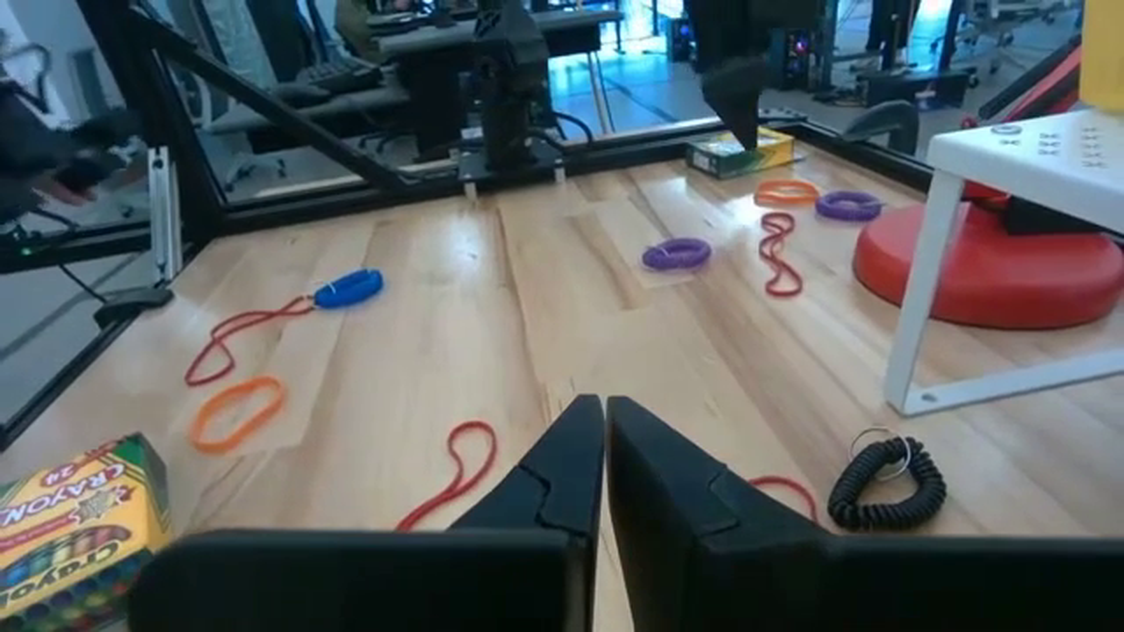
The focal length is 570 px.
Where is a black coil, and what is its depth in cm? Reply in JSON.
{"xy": [900, 517], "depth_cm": 22.4}
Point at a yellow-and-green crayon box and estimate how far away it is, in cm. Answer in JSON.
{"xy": [83, 511], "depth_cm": 25.8}
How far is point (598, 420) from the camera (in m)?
0.091
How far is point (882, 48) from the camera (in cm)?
378.7
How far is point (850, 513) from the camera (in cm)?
22.9
